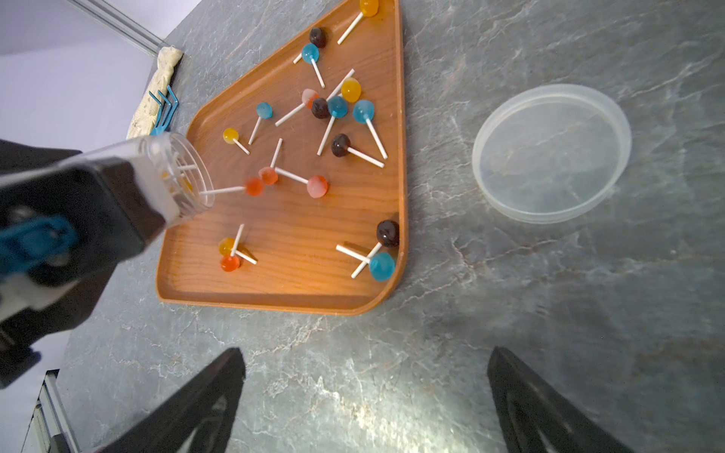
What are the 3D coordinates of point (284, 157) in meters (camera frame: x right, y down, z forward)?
(-0.069, -0.051, 0.220)

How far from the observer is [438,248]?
0.436 feet

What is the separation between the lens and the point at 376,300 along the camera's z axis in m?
0.129

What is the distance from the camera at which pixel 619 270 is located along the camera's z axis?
0.309 feet

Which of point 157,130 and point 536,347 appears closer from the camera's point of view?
point 536,347

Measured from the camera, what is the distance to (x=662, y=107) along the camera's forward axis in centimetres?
9.8

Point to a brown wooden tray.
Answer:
(274, 301)

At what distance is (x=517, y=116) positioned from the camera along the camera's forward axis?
12.5 cm

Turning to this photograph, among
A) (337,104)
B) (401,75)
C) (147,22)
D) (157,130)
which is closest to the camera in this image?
(401,75)

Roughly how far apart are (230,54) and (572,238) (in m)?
0.428

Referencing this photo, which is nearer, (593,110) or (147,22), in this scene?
(593,110)

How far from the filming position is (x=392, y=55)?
0.176 m

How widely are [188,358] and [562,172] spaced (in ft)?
1.037

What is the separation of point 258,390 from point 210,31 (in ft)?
1.646

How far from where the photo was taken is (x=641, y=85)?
10.2 centimetres

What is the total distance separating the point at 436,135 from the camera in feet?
0.486

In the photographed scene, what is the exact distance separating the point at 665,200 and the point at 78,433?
0.633 metres

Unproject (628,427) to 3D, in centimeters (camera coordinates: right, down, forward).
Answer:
(8.8, 6.5, 8.5)
